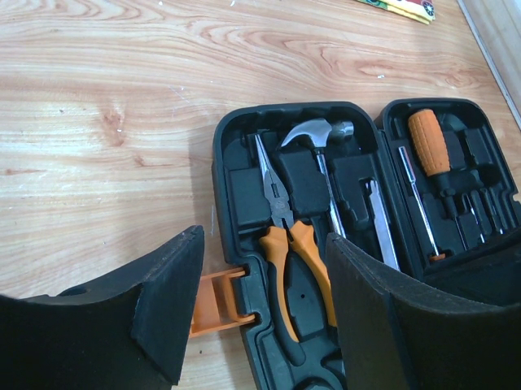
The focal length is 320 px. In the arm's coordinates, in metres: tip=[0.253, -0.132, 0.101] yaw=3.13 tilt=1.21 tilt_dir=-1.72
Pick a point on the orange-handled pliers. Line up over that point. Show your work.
Orange-handled pliers: pixel (299, 233)
Where the gripper would land: (233, 252)
Offset right in the picture ≈ 0.049 m
Offset up in the picture ≈ 0.018 m
Picture right, in the arm's axes = (cos(yaw), sin(yaw)) = (cos(3.13), sin(3.13)) = (-1.000, 0.012)
Picture up, in the arm's axes = (-sin(yaw), cos(yaw)) = (-0.012, -1.000)
Move = offset right · picture right + offset up · picture up = 0.049 · (-1.000, 0.012) + 0.018 · (-0.012, -1.000) = (-0.049, -0.017) m
Target = tip + move = (0.253, -0.132) + (-0.049, -0.017) = (0.204, -0.149) m
Length of the move = √((-0.049)² + (-0.017)²) = 0.052 m
Lined up to begin with (within 0.02 m)? 0.052 ≥ 0.02, so no
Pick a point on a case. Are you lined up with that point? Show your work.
Case: pixel (282, 363)
Where the gripper would land: (233, 252)
Offset right in the picture ≈ 0.039 m
Offset up in the picture ≈ -0.067 m
Picture right, in the arm's axes = (cos(yaw), sin(yaw)) = (cos(3.13), sin(3.13)) = (-1.000, 0.012)
Picture up, in the arm's axes = (-sin(yaw), cos(yaw)) = (-0.012, -1.000)
Move = offset right · picture right + offset up · picture up = 0.039 · (-1.000, 0.012) + (-0.067) · (-0.012, -1.000) = (-0.038, 0.067) m
Target = tip + move = (0.253, -0.132) + (-0.038, 0.067) = (0.215, -0.065) m
Length of the move = √((-0.038)² + 0.067²) = 0.077 m
Lined up (within 0.02 m)? 0.077 ≥ 0.02, so no
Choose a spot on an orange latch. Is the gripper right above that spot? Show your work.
Orange latch: pixel (216, 314)
Where the gripper would land: (233, 252)
Offset right in the picture ≈ -0.003 m
Offset up in the picture ≈ -0.039 m
Picture right, in the arm's axes = (cos(yaw), sin(yaw)) = (cos(3.13), sin(3.13)) = (-1.000, 0.012)
Picture up, in the arm's axes = (-sin(yaw), cos(yaw)) = (-0.012, -1.000)
Move = offset right · picture right + offset up · picture up = -0.003 · (-1.000, 0.012) + (-0.039) · (-0.012, -1.000) = (0.003, 0.039) m
Target = tip + move = (0.253, -0.132) + (0.003, 0.039) = (0.256, -0.093) m
Length of the move = √(0.003² + 0.039²) = 0.039 m
Lined up (within 0.02 m)? 0.039 ≥ 0.02, so no
